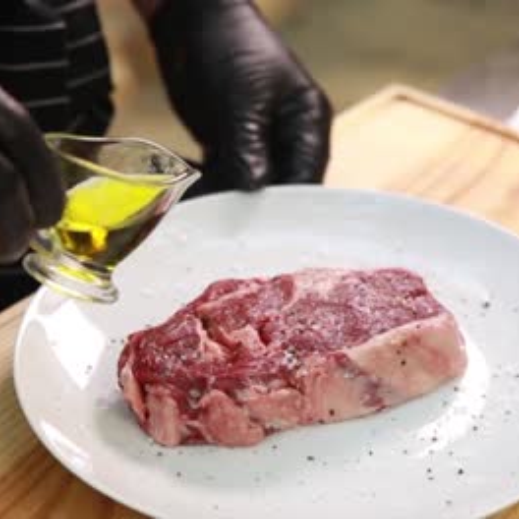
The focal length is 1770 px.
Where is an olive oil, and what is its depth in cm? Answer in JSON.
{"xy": [109, 219], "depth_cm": 74.6}
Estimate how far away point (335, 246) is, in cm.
88.0
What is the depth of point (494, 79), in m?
1.147
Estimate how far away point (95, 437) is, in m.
0.751
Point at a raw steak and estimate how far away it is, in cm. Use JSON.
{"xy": [288, 356], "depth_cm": 76.6}
